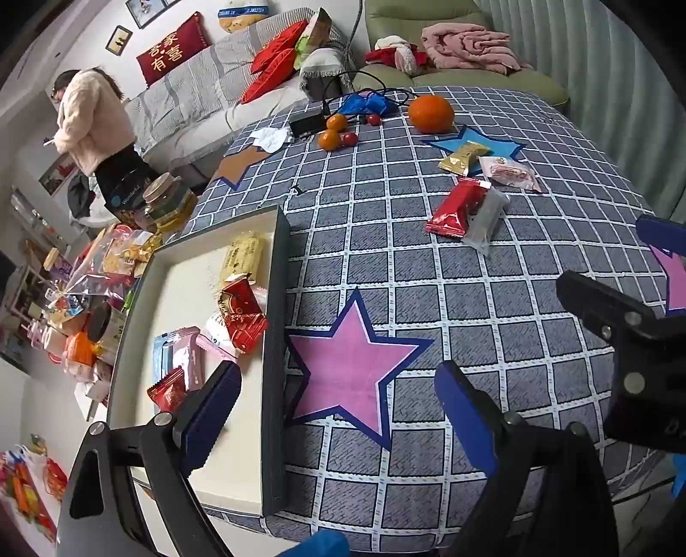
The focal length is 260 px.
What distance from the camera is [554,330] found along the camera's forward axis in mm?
157

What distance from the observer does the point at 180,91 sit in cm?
124.9

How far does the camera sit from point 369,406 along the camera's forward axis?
172mm

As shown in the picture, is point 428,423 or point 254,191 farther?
point 254,191

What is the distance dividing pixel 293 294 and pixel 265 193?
0.628ft

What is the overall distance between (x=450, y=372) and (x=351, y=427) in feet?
0.332

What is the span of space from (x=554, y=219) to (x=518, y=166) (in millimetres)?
79

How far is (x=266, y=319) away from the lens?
0.608 ft

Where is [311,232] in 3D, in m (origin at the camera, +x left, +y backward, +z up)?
(0.027, -0.279, 0.065)

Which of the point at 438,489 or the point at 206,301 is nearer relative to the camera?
the point at 438,489

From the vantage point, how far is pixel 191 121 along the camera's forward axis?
1.408 meters

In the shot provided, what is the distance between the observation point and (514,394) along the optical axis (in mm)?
145

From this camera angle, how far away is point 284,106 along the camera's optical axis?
968 millimetres

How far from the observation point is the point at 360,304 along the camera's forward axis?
0.218m

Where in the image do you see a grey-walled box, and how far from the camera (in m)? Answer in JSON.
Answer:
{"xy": [278, 325], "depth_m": 0.207}

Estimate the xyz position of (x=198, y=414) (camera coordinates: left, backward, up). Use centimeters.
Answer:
(4.5, -7.2, -4.0)

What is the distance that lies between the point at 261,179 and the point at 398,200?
0.226m

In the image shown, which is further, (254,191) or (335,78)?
(335,78)
